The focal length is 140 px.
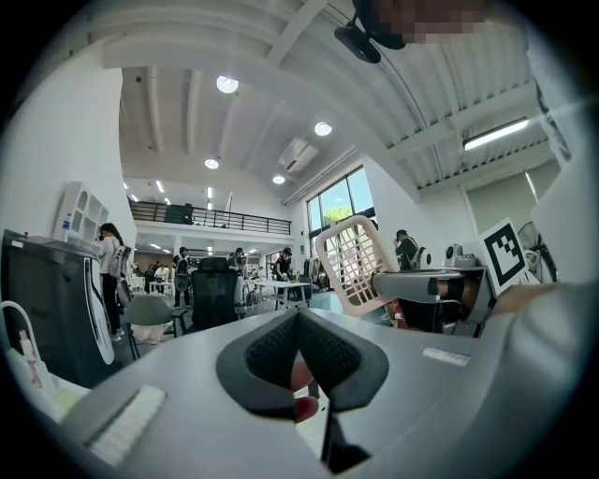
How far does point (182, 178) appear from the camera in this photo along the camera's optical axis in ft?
14.916

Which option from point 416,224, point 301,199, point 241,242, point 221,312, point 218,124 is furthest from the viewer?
point 301,199

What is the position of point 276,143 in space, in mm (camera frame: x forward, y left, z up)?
(4834, 892, 3722)

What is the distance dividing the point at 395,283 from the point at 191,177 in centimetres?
703.0

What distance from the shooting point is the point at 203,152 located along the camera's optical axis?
4.822 m

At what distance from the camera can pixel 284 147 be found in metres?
5.017

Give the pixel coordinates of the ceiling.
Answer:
(235, 57)

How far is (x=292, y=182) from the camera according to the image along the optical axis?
6.767 metres

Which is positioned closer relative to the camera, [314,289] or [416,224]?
[416,224]

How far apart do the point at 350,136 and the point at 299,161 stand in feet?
14.074

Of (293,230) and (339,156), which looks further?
(293,230)

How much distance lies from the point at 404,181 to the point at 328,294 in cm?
416.3

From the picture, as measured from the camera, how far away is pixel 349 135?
1.262 meters

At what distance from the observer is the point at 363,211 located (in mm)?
4370

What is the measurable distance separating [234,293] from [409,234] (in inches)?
150.64

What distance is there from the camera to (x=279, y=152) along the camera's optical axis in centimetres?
522.4

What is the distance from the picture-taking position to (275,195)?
709.1cm

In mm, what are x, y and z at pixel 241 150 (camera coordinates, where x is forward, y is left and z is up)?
(5014, 2371, 3676)
